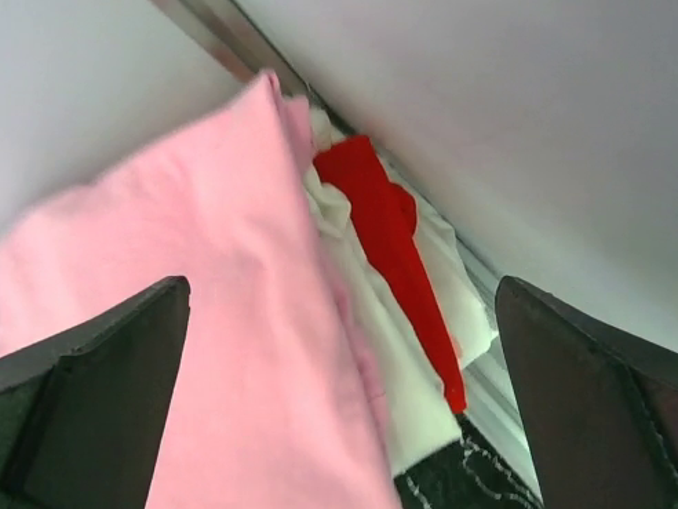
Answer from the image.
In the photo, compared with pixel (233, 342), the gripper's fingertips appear higher.
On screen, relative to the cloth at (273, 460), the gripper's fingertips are higher.
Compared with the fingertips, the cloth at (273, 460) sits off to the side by 31 mm to the left.
